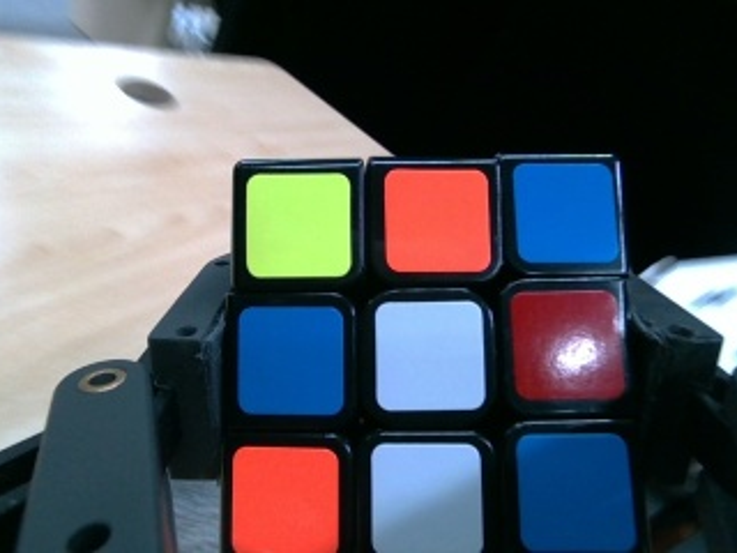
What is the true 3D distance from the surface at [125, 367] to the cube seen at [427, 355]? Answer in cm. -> about 4.5 cm
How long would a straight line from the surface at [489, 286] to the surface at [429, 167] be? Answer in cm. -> about 2.2 cm
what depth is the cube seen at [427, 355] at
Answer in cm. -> about 7.8 cm
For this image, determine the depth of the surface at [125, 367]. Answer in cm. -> about 7.2 cm
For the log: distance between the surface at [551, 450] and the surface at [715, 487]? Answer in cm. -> about 2.0 cm
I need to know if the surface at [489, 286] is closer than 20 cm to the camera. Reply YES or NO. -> YES
